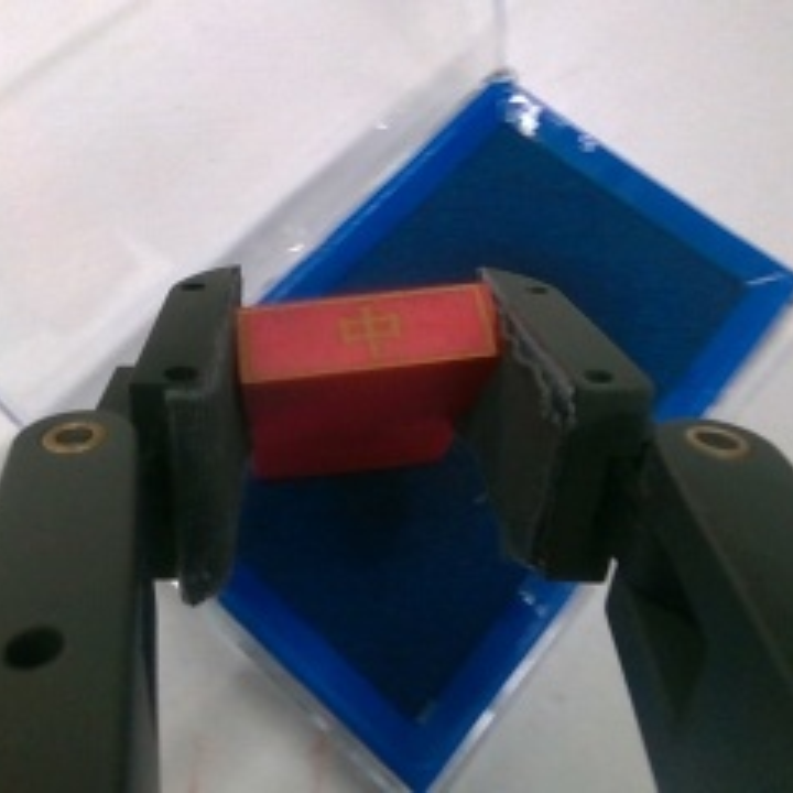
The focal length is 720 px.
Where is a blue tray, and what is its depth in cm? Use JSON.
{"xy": [378, 589], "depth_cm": 12.8}
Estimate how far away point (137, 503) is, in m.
0.068
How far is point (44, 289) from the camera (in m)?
0.167
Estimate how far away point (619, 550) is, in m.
0.084
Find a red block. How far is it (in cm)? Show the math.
Position in the image: (361, 368)
Edge pixels: (246, 395), (489, 369)
Apparent span = √((489 − 246)² + (395 − 369)²) = 244 px
Physical span ≈ 3.5 cm
Depth = focal length × physical span / apparent span = 720 × 3.5 / 244 = 10.3 cm
